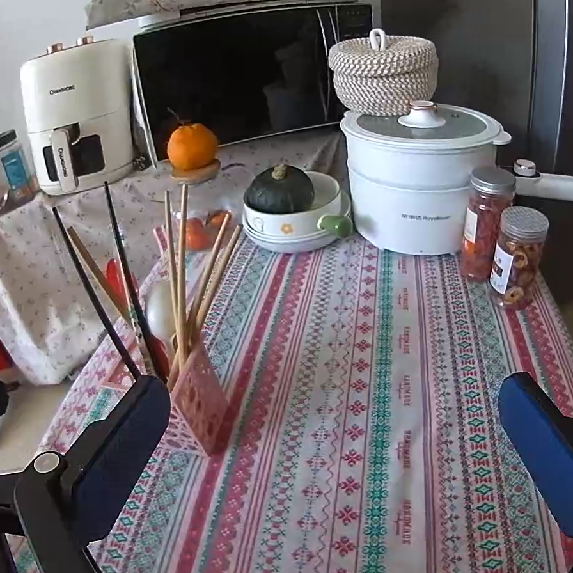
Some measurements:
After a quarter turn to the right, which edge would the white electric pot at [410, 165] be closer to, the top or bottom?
bottom
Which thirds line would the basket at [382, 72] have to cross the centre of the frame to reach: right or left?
left
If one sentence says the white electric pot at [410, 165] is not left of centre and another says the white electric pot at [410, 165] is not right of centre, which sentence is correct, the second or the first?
the first
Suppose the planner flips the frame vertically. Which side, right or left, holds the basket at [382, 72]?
right
